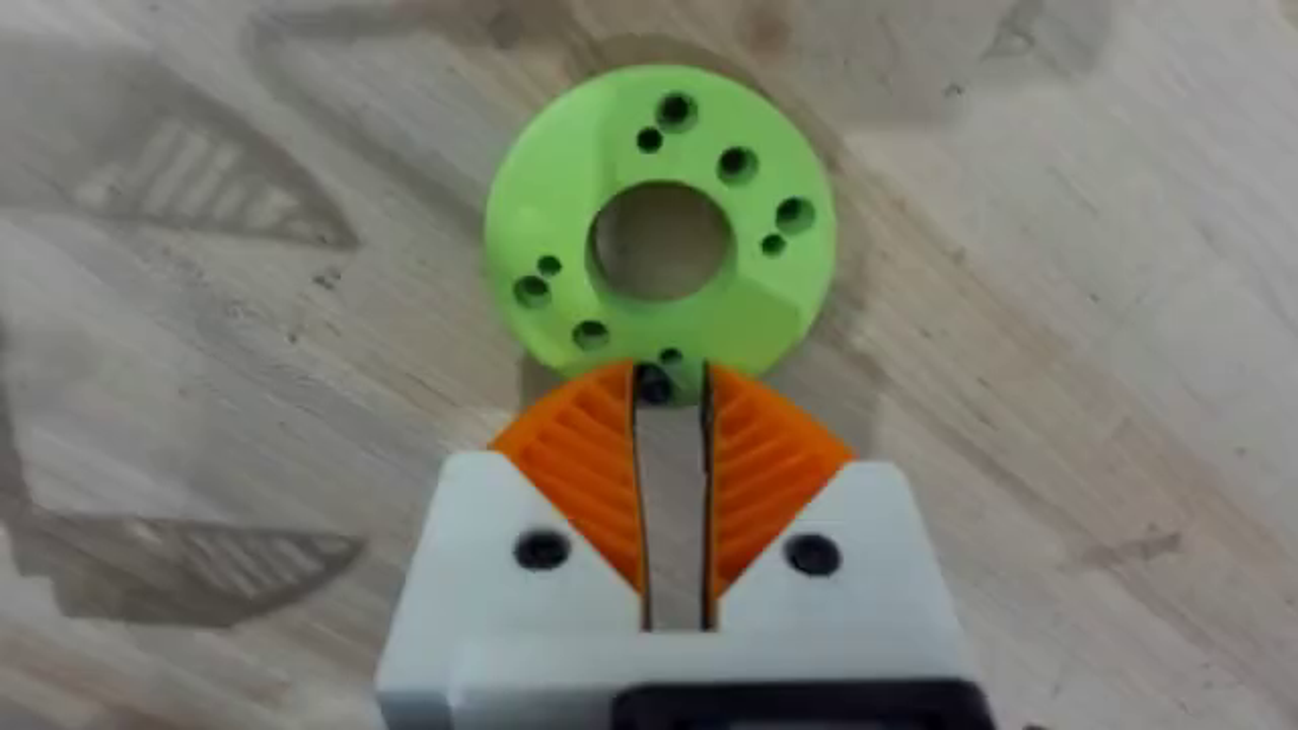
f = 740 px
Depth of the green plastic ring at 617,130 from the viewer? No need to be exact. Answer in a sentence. In camera coordinates, the green plastic ring at 617,130 has a depth of 156 millimeters.
